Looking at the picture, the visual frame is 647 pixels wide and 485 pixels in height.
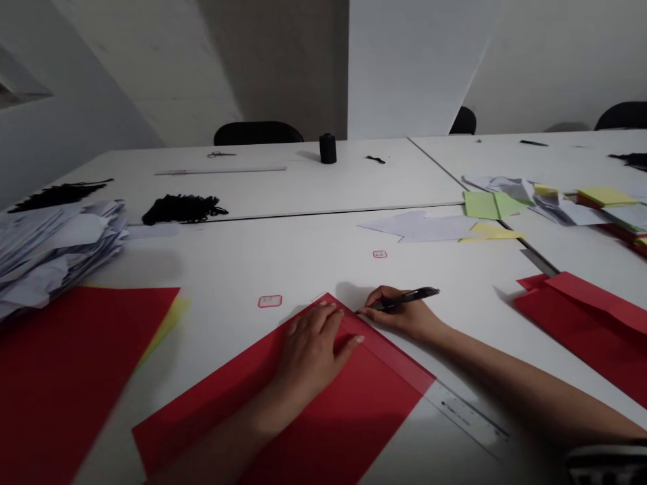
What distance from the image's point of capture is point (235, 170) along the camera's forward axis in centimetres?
72.4

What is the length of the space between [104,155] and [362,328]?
1.25 m

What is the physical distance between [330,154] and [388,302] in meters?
0.66

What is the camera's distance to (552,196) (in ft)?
1.56

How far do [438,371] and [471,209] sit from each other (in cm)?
47.6

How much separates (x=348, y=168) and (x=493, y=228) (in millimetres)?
485

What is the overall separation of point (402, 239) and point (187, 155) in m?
0.87

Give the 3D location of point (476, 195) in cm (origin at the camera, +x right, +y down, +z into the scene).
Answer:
(41.7, -17.1, 53.6)

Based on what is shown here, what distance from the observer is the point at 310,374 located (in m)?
0.25

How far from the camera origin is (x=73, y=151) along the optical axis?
4.335 ft

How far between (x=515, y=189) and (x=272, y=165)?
2.403 feet

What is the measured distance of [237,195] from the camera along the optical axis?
0.61 meters

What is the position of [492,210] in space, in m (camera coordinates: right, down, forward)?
(0.432, -0.108, 0.501)

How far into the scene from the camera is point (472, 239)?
44.2 cm

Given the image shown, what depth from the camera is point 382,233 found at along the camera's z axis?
1.537 ft

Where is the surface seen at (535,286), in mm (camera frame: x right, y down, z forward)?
(380, 104, 343)

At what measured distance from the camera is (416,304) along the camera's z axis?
10.97 inches

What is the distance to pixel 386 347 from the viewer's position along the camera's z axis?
0.980 ft
